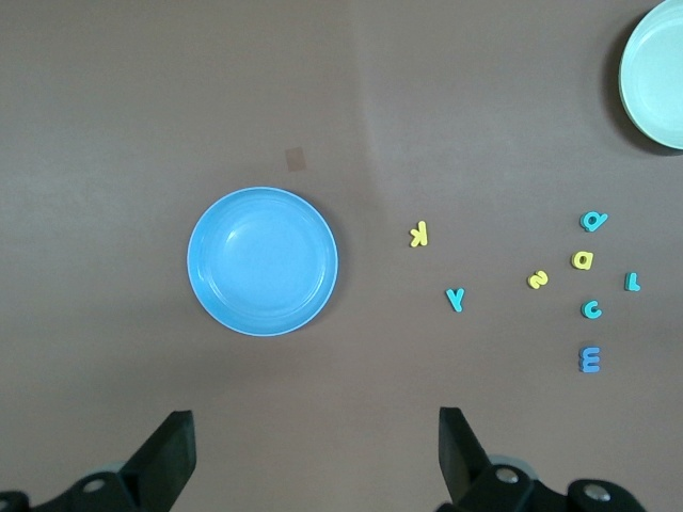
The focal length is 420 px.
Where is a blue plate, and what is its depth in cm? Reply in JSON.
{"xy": [261, 251], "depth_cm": 56.1}
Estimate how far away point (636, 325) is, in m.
0.583
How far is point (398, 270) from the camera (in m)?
0.571
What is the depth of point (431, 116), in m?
0.550
